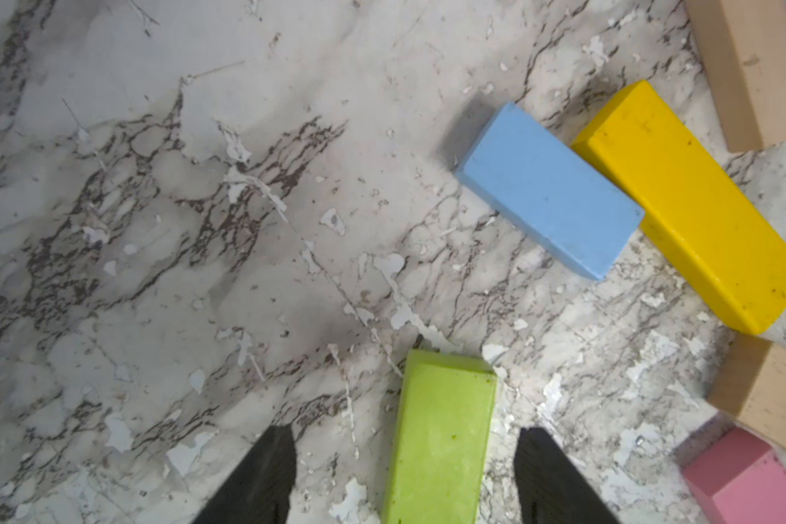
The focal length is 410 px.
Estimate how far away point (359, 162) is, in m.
0.149
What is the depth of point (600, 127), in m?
0.141
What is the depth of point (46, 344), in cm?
14.0
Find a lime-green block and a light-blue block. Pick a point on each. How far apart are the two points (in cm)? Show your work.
Lime-green block: pixel (436, 452), depth ≈ 13.3 cm
Light-blue block: pixel (548, 192), depth ≈ 13.9 cm
Gap across the image ≈ 8.9 cm
Depth gap = 13.9 − 13.3 = 0.6 cm
Straight-line distance = √(gap across the image² + depth gap²) = √(8.9² + 0.6²) = 8.9 cm
